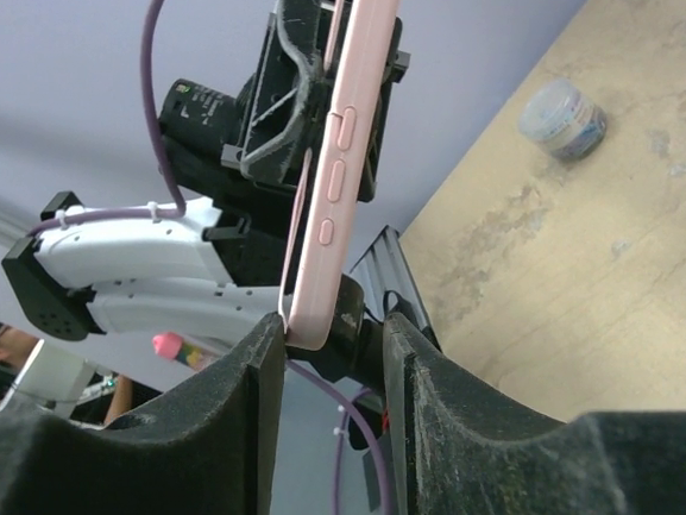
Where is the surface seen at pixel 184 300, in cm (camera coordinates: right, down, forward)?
(-14.7, 4.0, 47.8)

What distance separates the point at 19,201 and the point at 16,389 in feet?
1.926

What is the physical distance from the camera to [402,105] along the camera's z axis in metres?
0.692

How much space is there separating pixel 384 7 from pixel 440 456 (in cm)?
11.4

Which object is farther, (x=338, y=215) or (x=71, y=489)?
(x=338, y=215)

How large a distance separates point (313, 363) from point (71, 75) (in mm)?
487

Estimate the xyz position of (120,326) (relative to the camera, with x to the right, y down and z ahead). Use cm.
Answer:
(-22.2, 6.9, 51.1)

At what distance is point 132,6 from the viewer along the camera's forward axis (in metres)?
0.616

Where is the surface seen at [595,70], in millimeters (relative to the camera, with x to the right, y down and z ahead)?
(255, -189, 526)

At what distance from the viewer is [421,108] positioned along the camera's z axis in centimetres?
69.5

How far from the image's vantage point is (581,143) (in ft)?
1.514

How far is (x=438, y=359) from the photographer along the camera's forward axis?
106 millimetres

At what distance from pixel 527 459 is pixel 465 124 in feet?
2.321

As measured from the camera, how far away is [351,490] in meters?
0.508

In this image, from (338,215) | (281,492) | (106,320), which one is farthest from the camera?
(281,492)

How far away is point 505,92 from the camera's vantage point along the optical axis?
688 millimetres

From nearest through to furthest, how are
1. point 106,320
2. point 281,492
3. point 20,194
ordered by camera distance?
1. point 106,320
2. point 281,492
3. point 20,194

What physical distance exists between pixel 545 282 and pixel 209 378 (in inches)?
15.34

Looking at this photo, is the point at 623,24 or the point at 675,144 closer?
the point at 675,144

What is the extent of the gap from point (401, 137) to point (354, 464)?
1.396 feet

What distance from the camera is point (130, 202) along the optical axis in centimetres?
73.5

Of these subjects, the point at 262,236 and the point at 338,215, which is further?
the point at 262,236

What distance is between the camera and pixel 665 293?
33.1 cm
